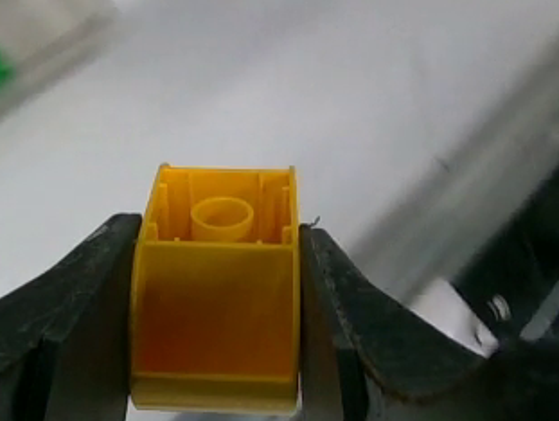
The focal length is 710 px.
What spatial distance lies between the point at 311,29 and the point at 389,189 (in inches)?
5.68

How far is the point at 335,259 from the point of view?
118mm

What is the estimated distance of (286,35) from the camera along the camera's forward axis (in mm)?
561

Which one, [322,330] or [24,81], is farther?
[24,81]

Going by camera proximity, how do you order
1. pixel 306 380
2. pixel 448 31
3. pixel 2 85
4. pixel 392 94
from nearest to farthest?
pixel 306 380, pixel 2 85, pixel 392 94, pixel 448 31

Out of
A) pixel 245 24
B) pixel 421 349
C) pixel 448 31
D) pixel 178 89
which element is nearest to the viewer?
pixel 421 349

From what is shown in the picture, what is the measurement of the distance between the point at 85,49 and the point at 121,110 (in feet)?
0.17

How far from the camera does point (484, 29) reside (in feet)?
2.10

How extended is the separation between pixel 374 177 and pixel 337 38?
120mm

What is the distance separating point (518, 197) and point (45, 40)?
1.321ft

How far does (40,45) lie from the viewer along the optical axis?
484 mm

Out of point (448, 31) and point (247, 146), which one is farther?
point (448, 31)

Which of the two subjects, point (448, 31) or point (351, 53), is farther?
point (448, 31)

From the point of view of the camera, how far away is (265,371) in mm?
131

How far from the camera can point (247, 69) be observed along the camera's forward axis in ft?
1.77

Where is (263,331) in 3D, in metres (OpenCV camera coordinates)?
(-0.003, 0.022, 0.131)

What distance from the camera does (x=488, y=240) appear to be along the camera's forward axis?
584 millimetres

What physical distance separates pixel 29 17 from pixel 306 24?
218mm

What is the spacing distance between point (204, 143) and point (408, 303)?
19.6cm

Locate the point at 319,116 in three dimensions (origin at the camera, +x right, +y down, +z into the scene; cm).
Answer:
(3.1, -7.5, 55.5)

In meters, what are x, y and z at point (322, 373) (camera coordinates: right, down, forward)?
(0.006, 0.021, 0.094)

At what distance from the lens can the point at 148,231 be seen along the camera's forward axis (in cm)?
13.6

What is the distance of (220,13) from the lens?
0.54 metres
